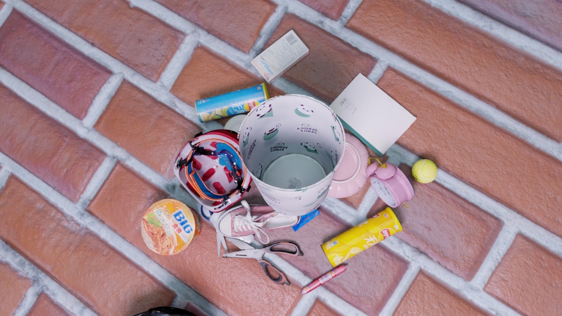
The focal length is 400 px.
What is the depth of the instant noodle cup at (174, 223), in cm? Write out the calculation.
Edges: (140, 226), (201, 226)
Actual span ≈ 16.9 cm
Span in the image = 201 - 140 = 61 px
Depth = focal length * actual span / span in the image = 400 * 16.9 / 61 = 110.8 cm
